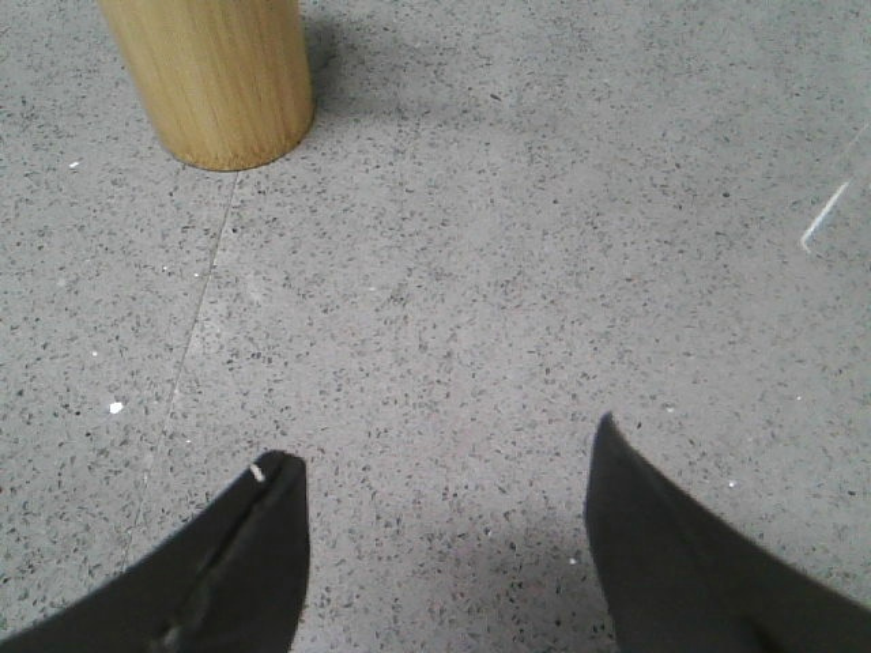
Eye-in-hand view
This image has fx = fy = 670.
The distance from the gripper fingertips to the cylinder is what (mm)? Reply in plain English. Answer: I estimate 226 mm.
